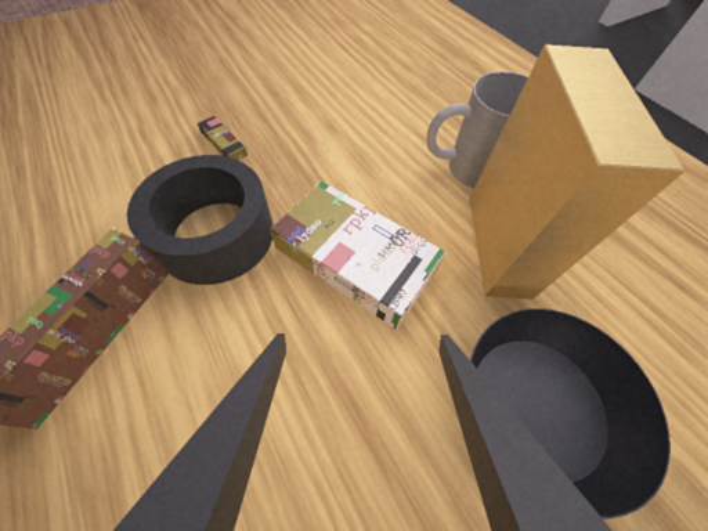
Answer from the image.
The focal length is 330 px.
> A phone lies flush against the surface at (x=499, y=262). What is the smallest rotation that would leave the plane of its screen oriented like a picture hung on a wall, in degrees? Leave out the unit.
0
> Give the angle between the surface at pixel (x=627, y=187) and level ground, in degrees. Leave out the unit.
90
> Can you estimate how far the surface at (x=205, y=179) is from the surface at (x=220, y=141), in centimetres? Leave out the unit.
8.1
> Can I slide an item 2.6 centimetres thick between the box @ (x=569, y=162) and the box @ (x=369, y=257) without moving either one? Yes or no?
yes
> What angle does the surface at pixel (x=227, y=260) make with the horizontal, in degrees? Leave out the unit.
90
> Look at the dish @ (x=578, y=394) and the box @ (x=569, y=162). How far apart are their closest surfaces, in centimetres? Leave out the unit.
2.5
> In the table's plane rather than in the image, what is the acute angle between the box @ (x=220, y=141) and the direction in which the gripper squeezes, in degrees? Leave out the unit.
48
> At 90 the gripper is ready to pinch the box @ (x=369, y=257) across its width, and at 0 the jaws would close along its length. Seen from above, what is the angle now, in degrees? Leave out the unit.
35
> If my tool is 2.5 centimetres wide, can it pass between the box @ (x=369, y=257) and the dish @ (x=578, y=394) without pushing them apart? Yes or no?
yes
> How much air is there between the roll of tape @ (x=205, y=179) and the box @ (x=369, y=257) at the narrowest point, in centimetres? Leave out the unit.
0.5
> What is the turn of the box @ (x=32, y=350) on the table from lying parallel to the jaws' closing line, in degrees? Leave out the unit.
67
